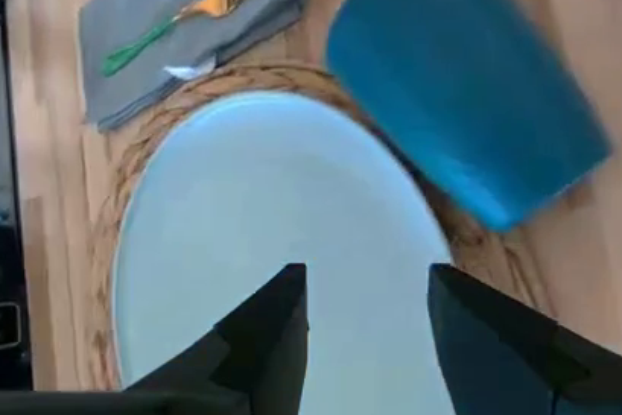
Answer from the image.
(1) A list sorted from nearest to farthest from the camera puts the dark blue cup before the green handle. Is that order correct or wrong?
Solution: Correct
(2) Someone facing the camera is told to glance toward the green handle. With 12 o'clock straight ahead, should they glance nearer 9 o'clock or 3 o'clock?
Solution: 3 o'clock
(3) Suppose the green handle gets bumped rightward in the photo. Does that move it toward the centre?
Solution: Yes
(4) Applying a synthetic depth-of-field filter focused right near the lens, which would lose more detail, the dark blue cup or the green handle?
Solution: The green handle
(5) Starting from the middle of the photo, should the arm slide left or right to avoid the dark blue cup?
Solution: Left
